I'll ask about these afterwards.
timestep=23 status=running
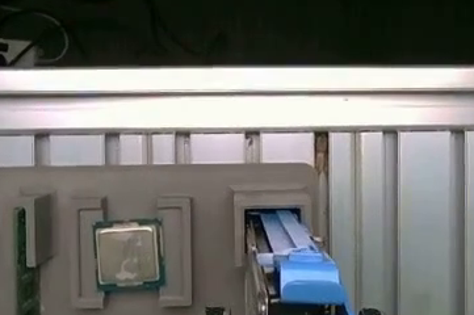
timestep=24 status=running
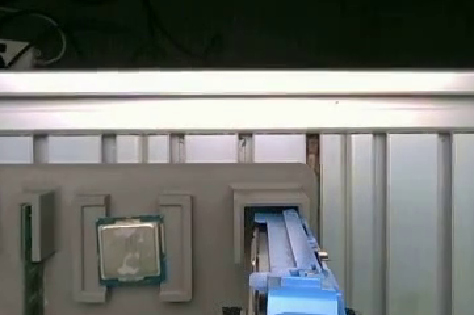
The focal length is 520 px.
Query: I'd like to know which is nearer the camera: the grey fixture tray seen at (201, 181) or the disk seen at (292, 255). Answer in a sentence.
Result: Of the grey fixture tray seen at (201, 181) and the disk seen at (292, 255), the shallower in depth is the disk.
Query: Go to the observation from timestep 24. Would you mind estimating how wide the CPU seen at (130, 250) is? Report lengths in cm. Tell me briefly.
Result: Measured across, the CPU seen at (130, 250) comes to 3.6 cm.
